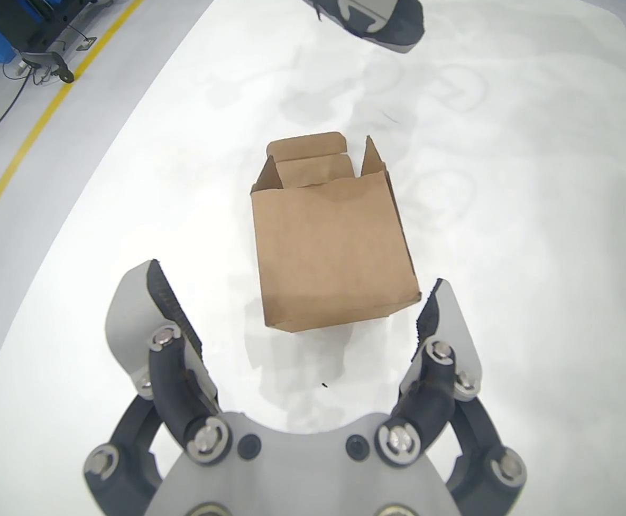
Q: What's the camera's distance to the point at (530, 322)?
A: 19.2 centimetres
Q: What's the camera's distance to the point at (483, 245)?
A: 21.4 centimetres
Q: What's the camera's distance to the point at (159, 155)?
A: 26.7 centimetres
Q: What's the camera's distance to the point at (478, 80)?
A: 27.5 centimetres
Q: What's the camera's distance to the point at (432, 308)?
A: 10.7 centimetres
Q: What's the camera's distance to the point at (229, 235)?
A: 23.0 centimetres
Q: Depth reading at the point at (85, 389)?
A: 18.8 centimetres
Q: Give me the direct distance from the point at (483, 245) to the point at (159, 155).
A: 33.0 centimetres
